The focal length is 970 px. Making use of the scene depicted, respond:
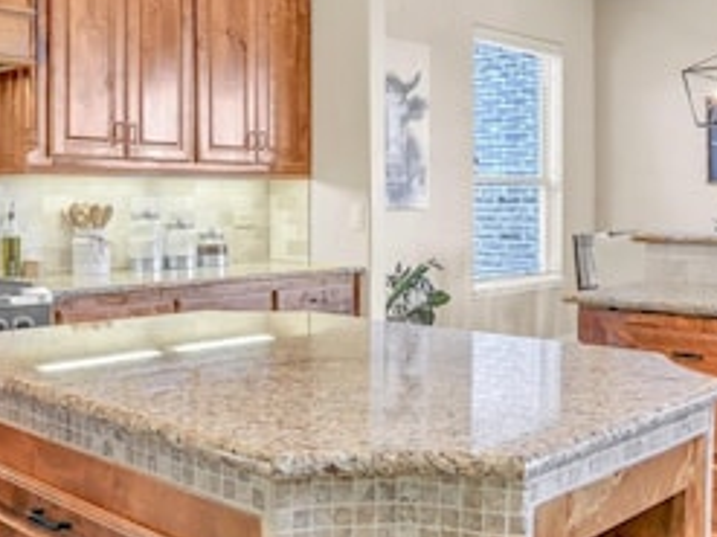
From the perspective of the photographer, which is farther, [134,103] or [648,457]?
[134,103]

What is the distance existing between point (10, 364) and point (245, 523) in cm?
65

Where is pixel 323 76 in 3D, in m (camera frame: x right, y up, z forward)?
(-0.18, 0.96, 4.79)

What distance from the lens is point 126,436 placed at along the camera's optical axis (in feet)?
4.41

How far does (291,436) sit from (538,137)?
239 inches

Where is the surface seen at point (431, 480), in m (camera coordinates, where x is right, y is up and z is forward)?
(0.08, -0.25, 1.18)

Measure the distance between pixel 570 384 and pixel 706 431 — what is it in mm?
242

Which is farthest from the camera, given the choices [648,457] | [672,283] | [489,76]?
[489,76]

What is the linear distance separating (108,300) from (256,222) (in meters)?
1.49

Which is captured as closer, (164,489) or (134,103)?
(164,489)

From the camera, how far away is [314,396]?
1.44 meters

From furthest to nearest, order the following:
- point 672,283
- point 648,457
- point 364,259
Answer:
point 364,259 → point 672,283 → point 648,457

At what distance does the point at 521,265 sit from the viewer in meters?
6.84

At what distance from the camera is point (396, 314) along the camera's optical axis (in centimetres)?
548

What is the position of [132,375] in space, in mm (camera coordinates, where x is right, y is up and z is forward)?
(-366, -171, 1549)

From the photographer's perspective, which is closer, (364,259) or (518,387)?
(518,387)

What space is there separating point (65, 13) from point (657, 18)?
476cm

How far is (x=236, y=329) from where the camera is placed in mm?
2082

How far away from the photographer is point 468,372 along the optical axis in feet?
5.39

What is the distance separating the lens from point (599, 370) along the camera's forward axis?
1.66 m

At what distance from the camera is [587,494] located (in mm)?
1297

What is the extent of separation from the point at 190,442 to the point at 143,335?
82cm

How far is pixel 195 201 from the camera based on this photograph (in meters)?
4.71
